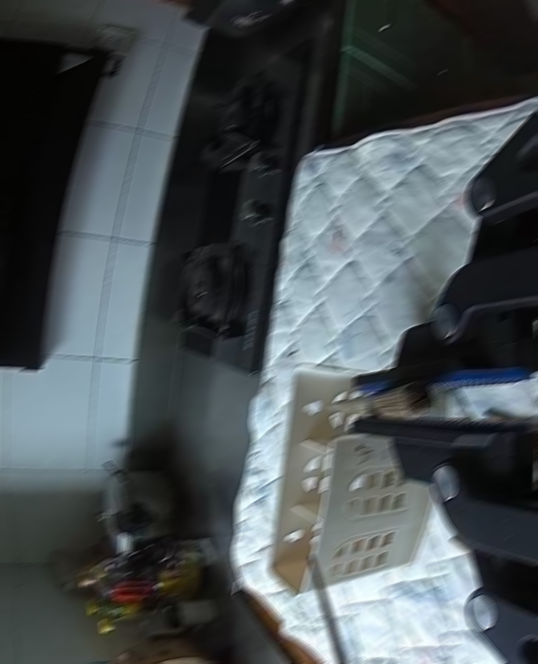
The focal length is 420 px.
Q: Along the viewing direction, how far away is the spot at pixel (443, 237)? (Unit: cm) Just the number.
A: 40.8
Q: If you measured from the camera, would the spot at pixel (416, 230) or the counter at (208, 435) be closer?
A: spot at pixel (416, 230)
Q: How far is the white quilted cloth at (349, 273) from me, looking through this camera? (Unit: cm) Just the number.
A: 53.2
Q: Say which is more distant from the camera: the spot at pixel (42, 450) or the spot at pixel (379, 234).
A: spot at pixel (42, 450)
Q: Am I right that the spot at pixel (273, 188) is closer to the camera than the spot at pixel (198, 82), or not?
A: Yes
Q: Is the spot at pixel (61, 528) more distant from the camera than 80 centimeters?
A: Yes
